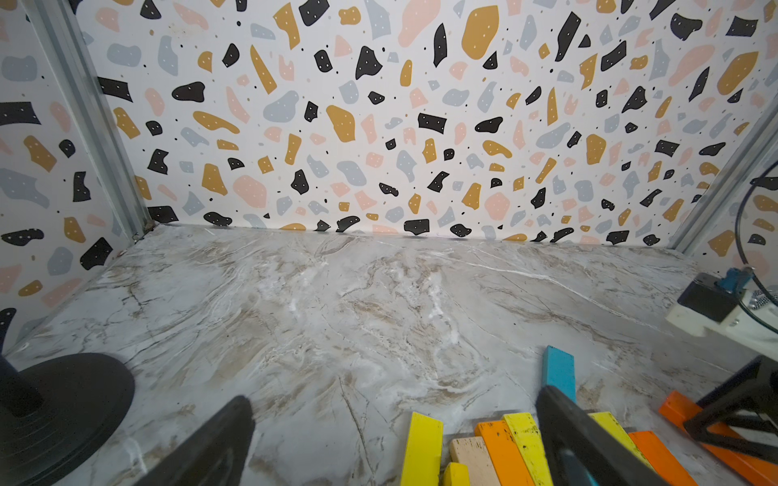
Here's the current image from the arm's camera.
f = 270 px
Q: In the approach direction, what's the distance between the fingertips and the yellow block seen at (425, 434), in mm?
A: 86 mm
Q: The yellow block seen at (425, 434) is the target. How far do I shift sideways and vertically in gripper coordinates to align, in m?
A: 0.036 m to the right / 0.156 m down
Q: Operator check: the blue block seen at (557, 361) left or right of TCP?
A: right
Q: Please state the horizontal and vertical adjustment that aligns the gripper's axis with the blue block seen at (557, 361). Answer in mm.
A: 205 mm to the right / 166 mm down
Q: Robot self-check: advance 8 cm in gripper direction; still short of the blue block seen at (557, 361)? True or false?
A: true
